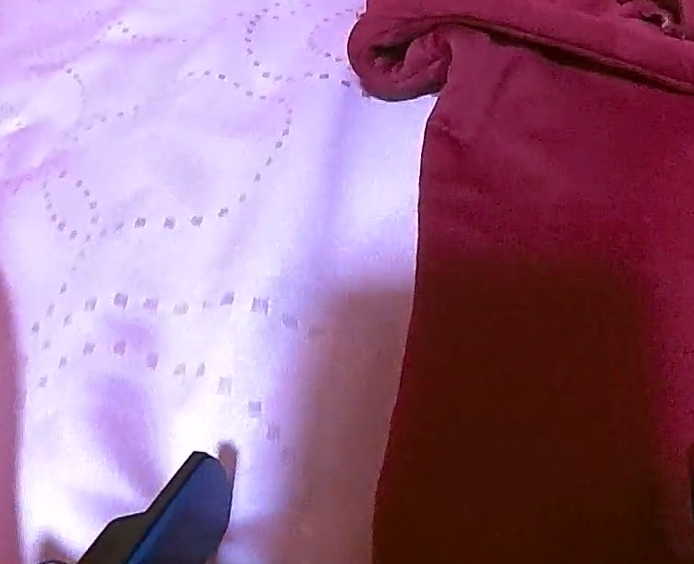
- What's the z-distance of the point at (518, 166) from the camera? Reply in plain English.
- The point at (518, 166) lies at roughly 17.5cm from the camera.
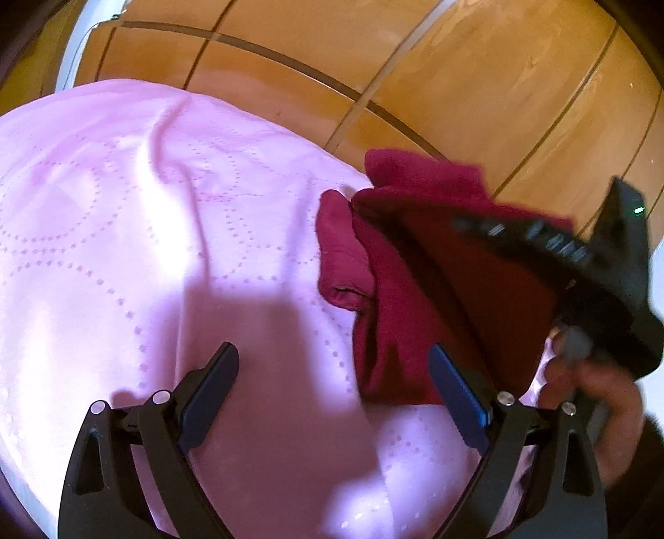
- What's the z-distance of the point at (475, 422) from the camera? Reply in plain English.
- The point at (475, 422) lies at roughly 6.7cm from the camera.
